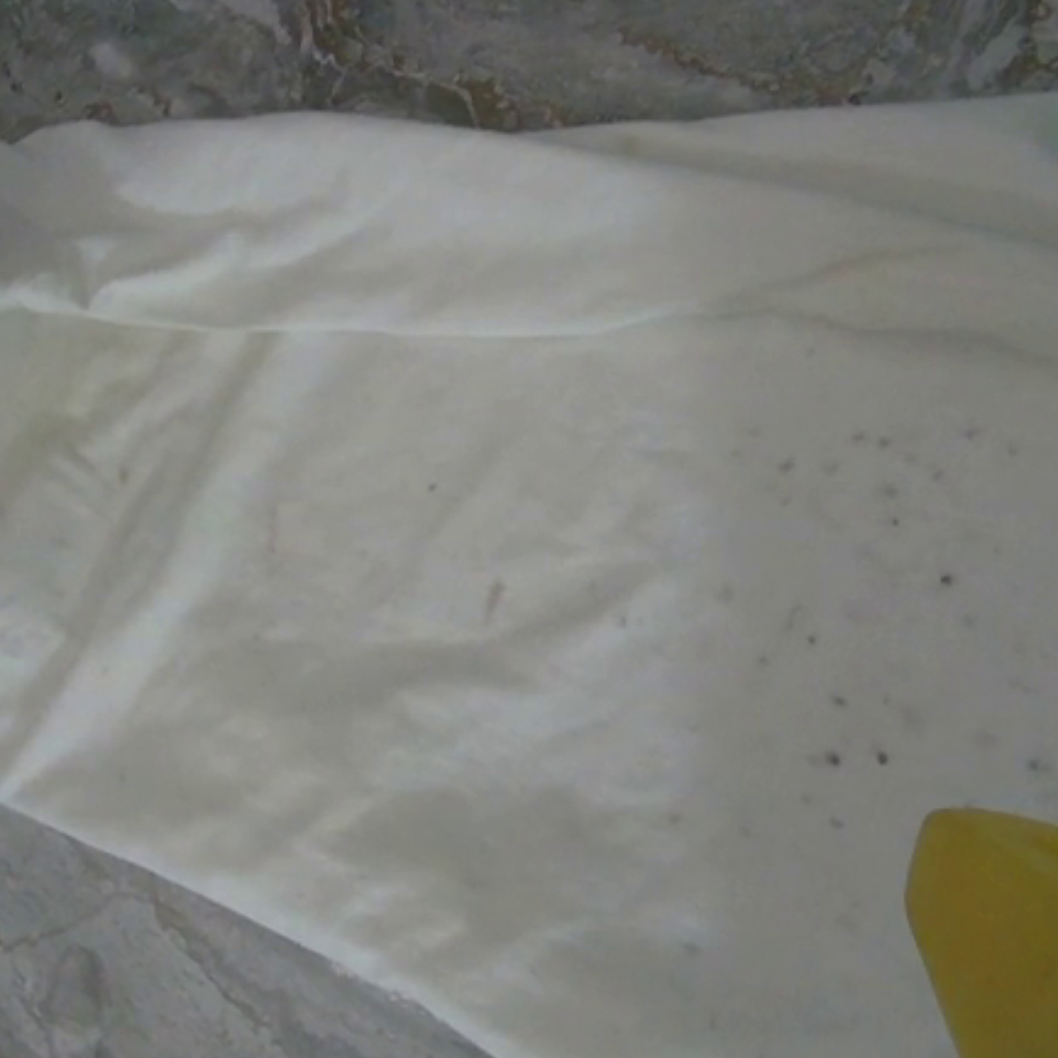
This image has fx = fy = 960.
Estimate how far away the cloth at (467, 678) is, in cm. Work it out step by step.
Real size: about 27.6 cm
Edge pixels: (467, 133), (467, 1037)
Size in pixels = 1037 - 133 = 904 px
Depth = focal length * real size / size in pixels = 960 * 27.6 / 904 = 29.3 cm
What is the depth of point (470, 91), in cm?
31.8
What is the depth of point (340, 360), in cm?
33.0
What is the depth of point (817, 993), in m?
0.234
